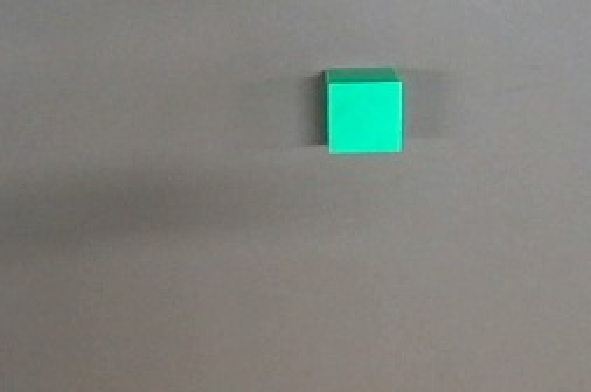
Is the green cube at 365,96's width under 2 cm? No.
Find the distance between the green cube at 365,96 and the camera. 43.1 cm.
